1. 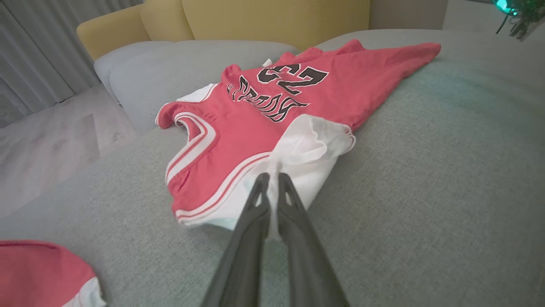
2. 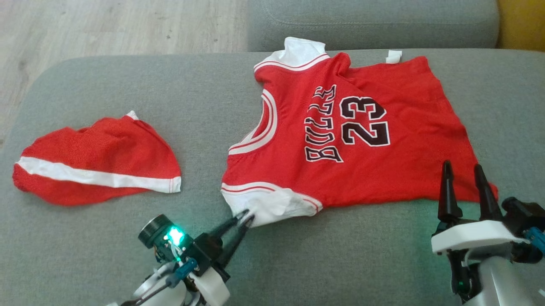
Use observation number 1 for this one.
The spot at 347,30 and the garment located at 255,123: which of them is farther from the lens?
the spot at 347,30
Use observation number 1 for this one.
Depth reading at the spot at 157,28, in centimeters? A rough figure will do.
approximately 179 centimetres
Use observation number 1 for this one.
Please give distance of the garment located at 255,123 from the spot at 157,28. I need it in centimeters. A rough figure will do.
approximately 218 centimetres
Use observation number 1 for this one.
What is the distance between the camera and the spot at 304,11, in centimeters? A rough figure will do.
approximately 67 centimetres
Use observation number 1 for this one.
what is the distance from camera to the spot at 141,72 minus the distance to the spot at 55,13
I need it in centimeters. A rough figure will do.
approximately -139 centimetres
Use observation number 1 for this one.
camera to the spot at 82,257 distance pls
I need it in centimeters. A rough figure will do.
approximately 16 centimetres
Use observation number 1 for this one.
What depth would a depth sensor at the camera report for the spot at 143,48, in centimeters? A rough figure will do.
approximately 151 centimetres
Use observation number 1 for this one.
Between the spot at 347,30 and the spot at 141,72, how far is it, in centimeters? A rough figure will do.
approximately 79 centimetres
